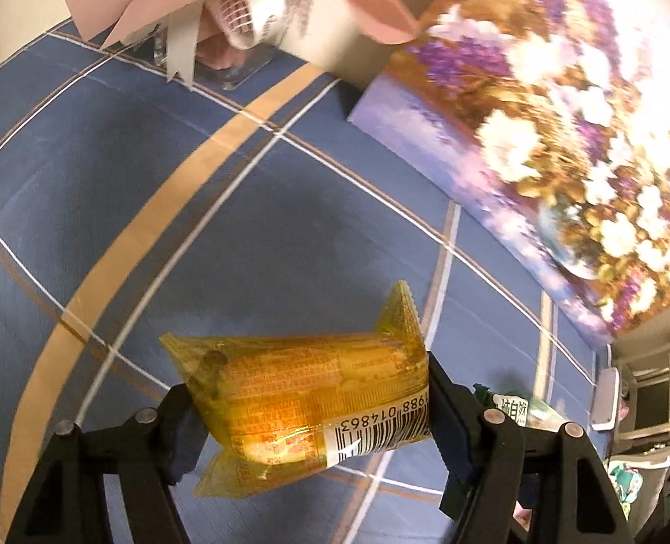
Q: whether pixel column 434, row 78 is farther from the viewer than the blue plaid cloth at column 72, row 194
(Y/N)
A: Y
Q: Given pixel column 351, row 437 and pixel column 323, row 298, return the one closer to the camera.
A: pixel column 351, row 437
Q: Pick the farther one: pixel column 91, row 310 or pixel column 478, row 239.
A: pixel column 478, row 239
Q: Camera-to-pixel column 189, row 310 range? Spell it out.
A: eighteen centimetres
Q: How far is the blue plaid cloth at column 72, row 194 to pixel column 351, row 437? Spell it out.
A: twenty-four centimetres
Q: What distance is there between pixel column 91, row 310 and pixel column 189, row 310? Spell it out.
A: seven centimetres
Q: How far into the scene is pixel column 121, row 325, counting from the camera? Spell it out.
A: fifteen centimetres
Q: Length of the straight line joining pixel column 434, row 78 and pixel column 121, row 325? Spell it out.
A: thirty-three centimetres
